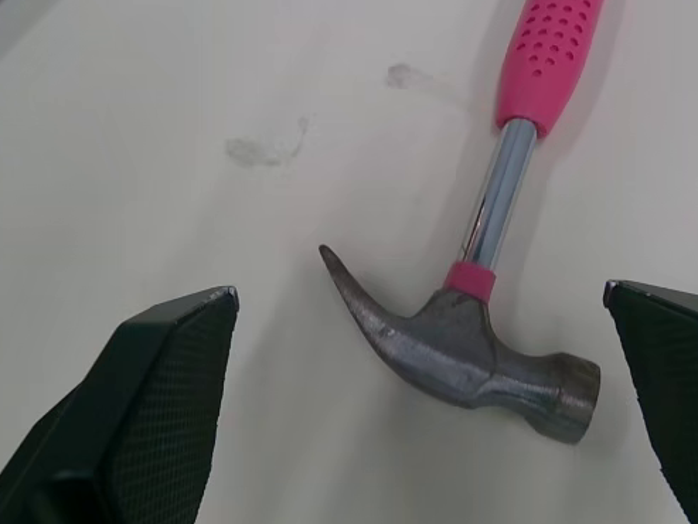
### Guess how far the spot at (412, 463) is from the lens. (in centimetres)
13.7

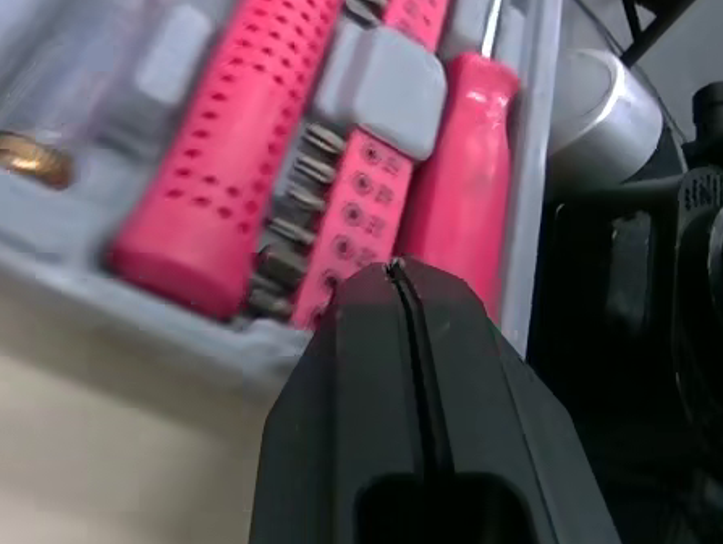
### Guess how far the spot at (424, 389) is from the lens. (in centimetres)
6.6

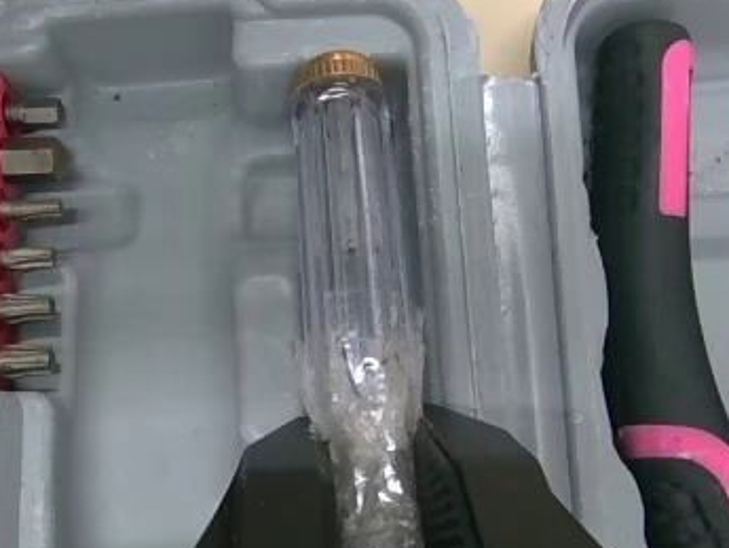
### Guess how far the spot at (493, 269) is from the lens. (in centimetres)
11.6

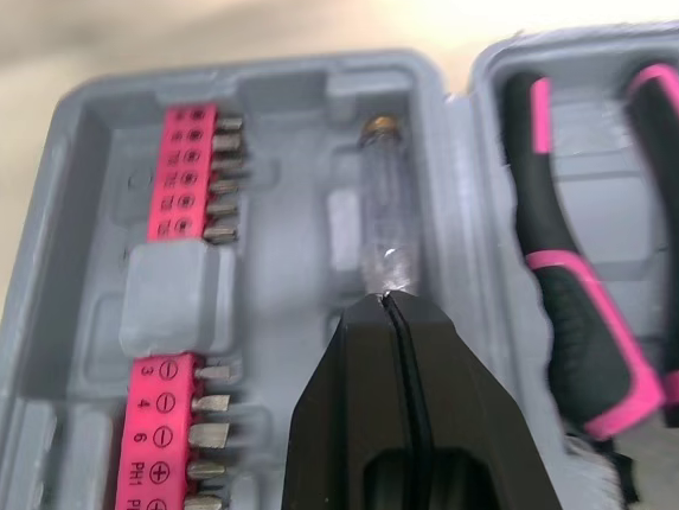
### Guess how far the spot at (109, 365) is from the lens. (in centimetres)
13.4

